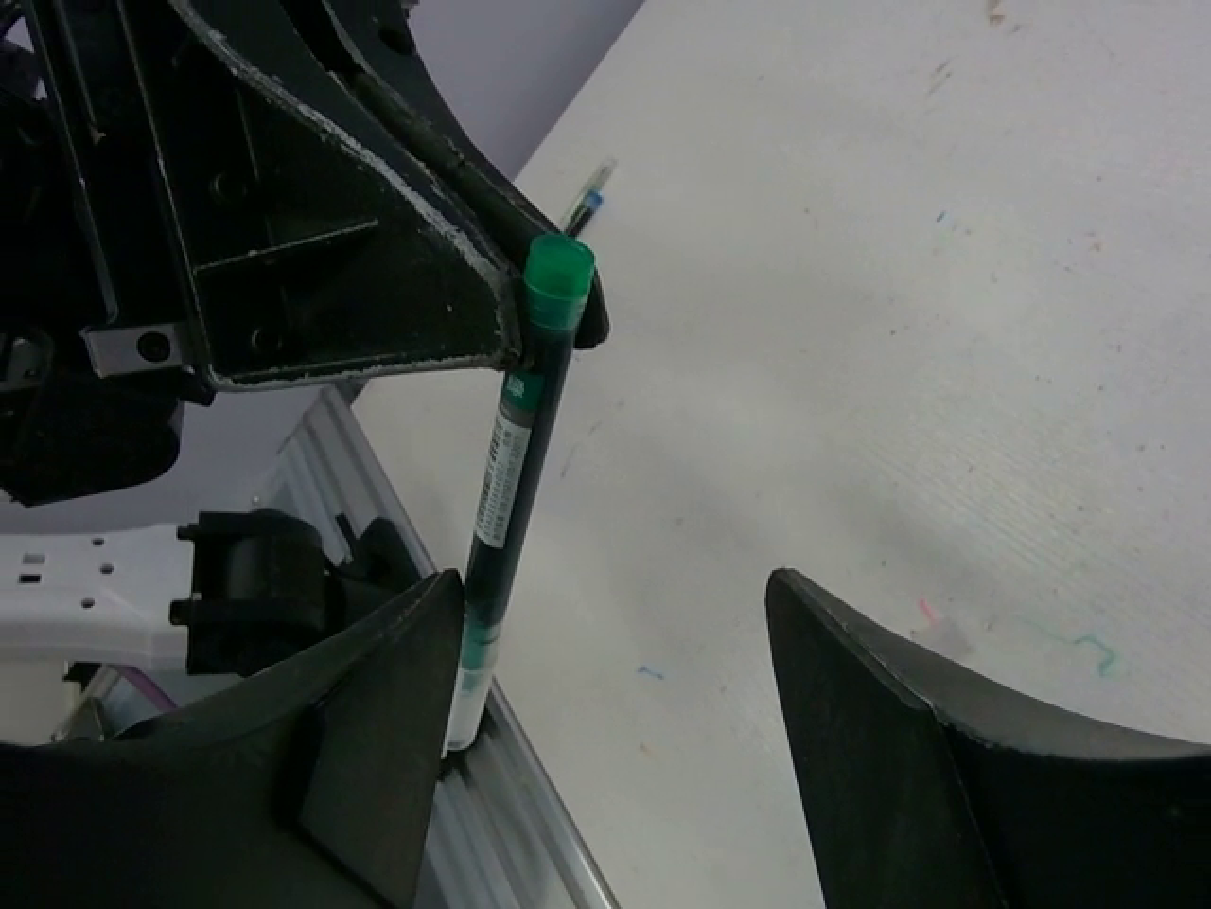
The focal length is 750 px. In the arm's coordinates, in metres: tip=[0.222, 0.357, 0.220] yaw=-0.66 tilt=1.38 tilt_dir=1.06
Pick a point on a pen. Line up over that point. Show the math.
Pen: at (515, 455)
Where the gripper would land: (613, 555)
Offset right in the picture ≈ 0.009 m (measured in the arm's xy plane; from this camera angle, the point appears left of the landing spot)
Offset up in the picture ≈ 0.005 m
Picture right, in the arm's axes = (cos(yaw), sin(yaw)) = (cos(-0.66), sin(-0.66)) = (0.790, -0.613)
Picture up, in the arm's axes = (-sin(yaw), cos(yaw)) = (0.613, 0.790)
Move = offset right · picture right + offset up · picture up = 0.009 · (0.790, -0.613) + 0.005 · (0.613, 0.790) = (0.010, -0.002) m
Target = tip + move = (0.222, 0.357) + (0.010, -0.002) = (0.232, 0.355) m
Length of the move = √(0.010² + (-0.002)²) = 0.010 m
Lined up already (within 0.02 m)? 0.010 < 0.02, so yes
